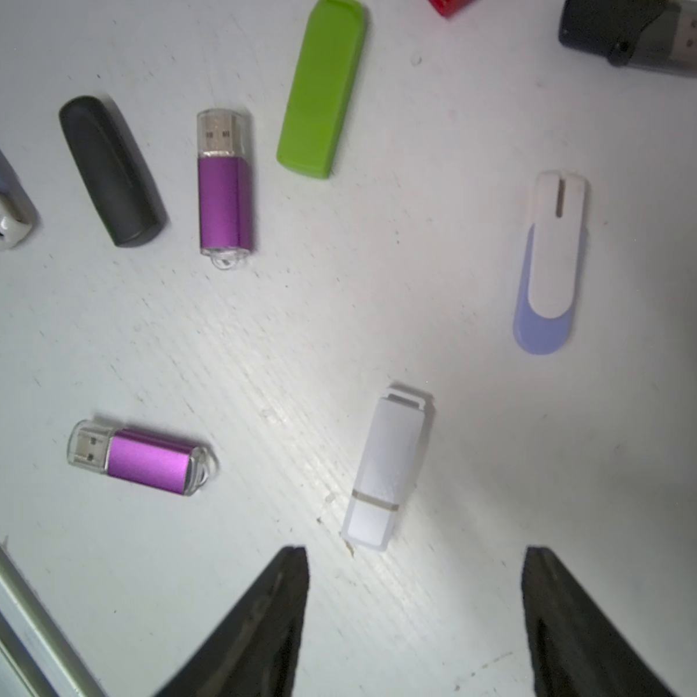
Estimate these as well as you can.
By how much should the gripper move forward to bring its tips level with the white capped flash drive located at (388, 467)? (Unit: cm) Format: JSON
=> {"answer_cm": 4.8}
